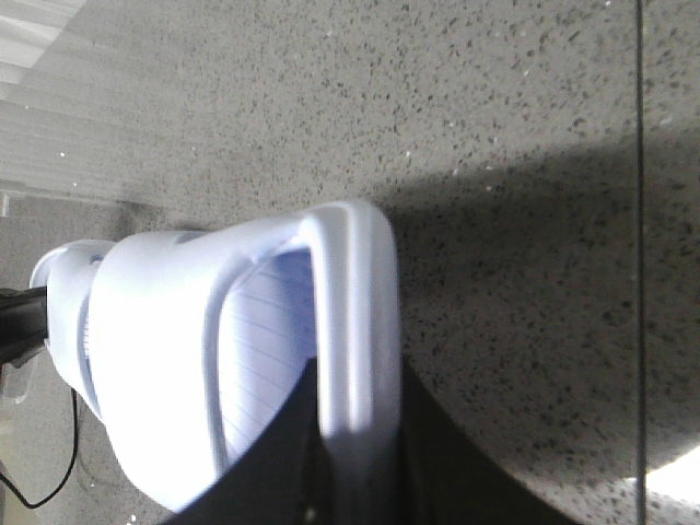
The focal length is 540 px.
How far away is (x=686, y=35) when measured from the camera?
16.1 centimetres

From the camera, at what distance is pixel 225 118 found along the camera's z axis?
14.56 inches

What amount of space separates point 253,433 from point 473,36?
0.176 meters

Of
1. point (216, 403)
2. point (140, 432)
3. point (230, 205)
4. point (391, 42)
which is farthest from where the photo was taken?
point (230, 205)

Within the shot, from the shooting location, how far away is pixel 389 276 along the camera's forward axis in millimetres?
104

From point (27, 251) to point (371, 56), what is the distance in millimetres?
715

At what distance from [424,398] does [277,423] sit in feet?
0.083

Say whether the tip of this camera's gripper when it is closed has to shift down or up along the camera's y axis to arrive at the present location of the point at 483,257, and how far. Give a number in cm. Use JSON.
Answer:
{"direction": "up", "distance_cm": 2.9}

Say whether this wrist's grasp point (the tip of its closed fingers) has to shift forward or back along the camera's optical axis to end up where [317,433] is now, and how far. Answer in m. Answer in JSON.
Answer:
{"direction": "back", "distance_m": 0.034}

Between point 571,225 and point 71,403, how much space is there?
1.870 feet

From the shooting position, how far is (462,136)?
8.63 inches

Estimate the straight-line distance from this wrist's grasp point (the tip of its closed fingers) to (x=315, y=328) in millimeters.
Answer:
57

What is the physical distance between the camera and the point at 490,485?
0.222 feet

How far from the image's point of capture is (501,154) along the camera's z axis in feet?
0.672

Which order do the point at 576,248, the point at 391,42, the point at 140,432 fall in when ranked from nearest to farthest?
the point at 140,432
the point at 576,248
the point at 391,42

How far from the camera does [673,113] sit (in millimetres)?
162

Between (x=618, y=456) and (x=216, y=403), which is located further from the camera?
(x=618, y=456)

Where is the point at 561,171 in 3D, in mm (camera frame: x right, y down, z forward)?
(74, -27, 187)

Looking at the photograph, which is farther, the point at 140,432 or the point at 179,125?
the point at 179,125

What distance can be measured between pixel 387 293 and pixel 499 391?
11.5 cm

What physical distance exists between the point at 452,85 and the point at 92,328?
6.50 inches

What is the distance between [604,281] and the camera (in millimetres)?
173

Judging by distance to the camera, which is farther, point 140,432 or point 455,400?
point 455,400

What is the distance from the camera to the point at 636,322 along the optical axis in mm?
165

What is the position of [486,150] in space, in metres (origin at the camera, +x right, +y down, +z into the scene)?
(0.054, -0.039, 0.210)

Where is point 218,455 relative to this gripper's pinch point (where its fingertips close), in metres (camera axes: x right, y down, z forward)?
(-0.034, 0.017, 0.013)

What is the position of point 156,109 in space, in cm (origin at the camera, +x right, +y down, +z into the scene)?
(-16.1, -11.9, 46.1)
